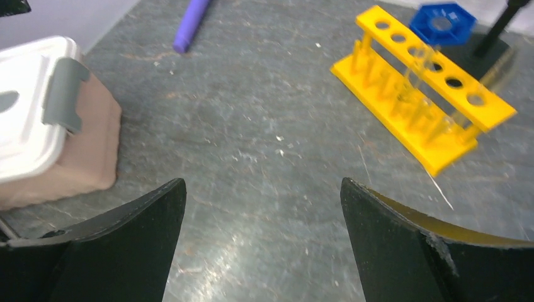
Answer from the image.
Q1. How much approach distance remains between the fingertips and the white lid seen at (32, 139)? Use millimeters. A rough figure will do.
A1. 129 millimetres

Q2. Can you see if the white lid seen at (32, 139) is left of the fingertips?
A2. Yep

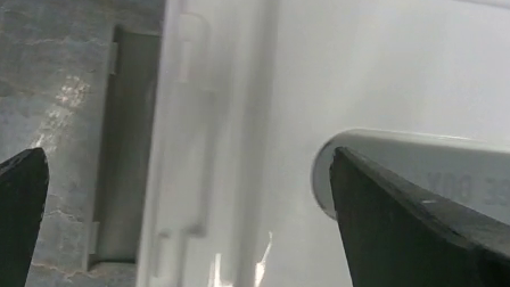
Q3. How much approach distance remains between the fingertips and the lid seen at (453, 46)? Use millimeters. A rough figure will do.
A3. 63 millimetres

Q4. Can you see if the lid seen at (453, 46) is left of the fingertips?
A4. Nope

